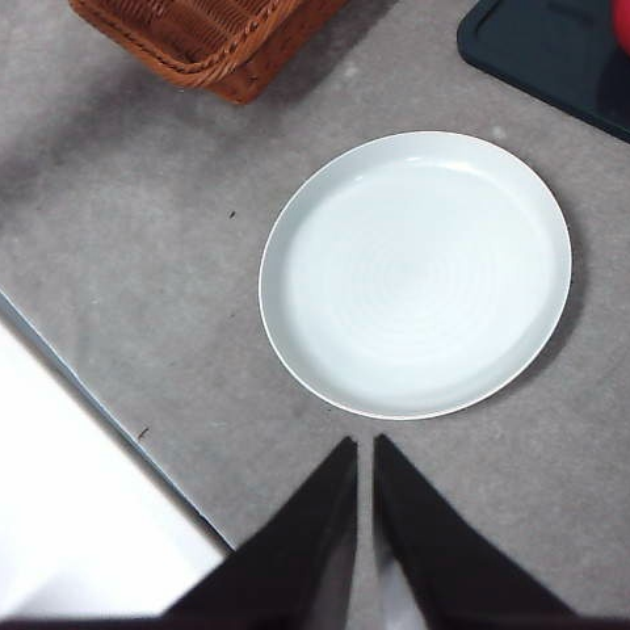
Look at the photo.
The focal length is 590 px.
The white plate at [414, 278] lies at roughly 36.1 cm from the camera.
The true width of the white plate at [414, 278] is 18.5 cm.
